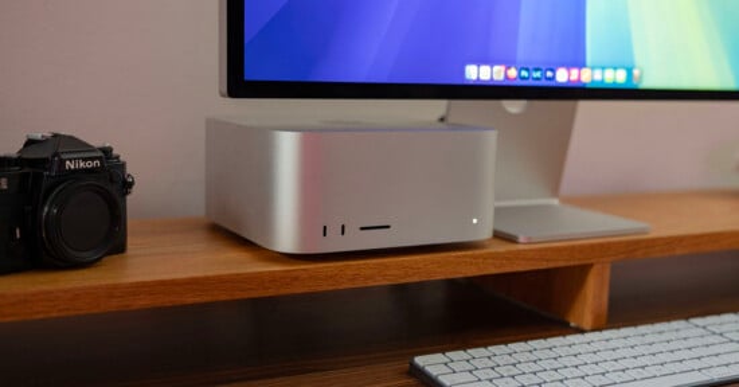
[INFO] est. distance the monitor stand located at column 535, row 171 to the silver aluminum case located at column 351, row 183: 31.5 centimetres.
